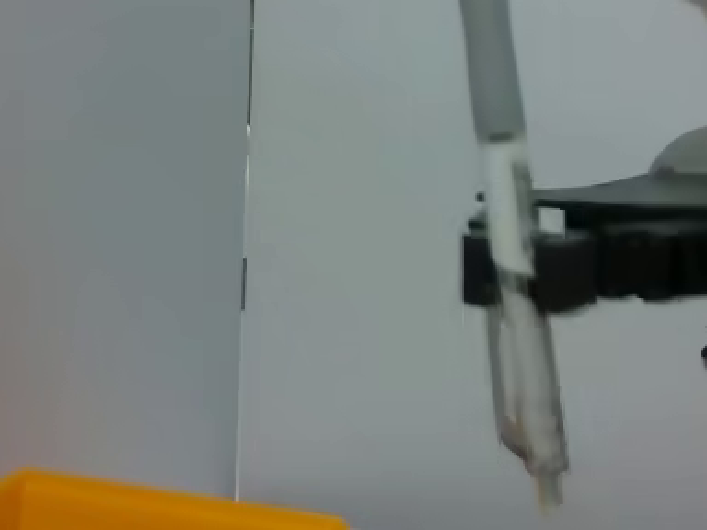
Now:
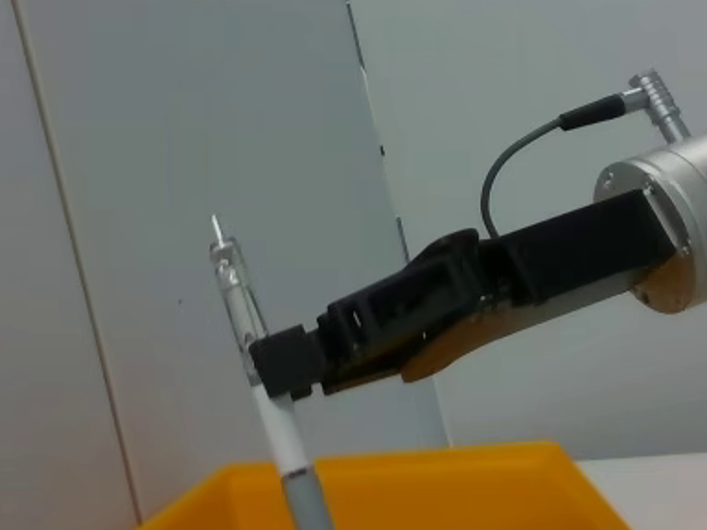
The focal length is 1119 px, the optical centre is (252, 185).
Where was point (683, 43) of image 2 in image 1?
[543, 169]
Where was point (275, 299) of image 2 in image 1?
[111, 314]
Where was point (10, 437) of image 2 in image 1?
out of view
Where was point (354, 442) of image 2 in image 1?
[148, 467]
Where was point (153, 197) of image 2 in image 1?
[21, 192]
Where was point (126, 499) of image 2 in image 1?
out of view
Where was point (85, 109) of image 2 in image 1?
out of view
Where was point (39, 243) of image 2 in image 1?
out of view
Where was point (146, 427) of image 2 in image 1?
out of view
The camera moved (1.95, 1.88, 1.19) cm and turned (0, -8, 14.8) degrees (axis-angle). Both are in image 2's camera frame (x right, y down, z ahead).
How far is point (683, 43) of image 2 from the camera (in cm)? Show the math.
Match in image 1: (543, 169)
Lens distortion: small
With the camera's turn undone = (543, 169) rotated by (0, 8, -14.8) degrees = (701, 70)
Shift in y = 70 - 43 = 27 px
Pixels from centre = 70 - 185 = -115 px
Depth = (focal length * move down - pixels from centre * move ahead) / shift = (1119 * 1.88 - (-115) * 1.19) / 27 = (2103.72 - (-136.85)) / 27 = 2240.57 / 27 = 83.0 cm
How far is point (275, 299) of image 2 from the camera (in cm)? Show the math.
Match in image 1: (111, 314)
Lens distortion: small
With the camera's turn undone = (111, 314) rotated by (0, 8, -14.8) degrees = (304, 325)
Shift in x = 304 - 275 = 29 px
Pixels from centre = 304 - 252 = 52 px
Depth = (focal length * move right - pixels from centre * move ahead) / shift = (1119 * 1.95 - 52 * 1.19) / 29 = (2182.05 - 61.88) / 29 = 2120.17 / 29 = 73.1 cm
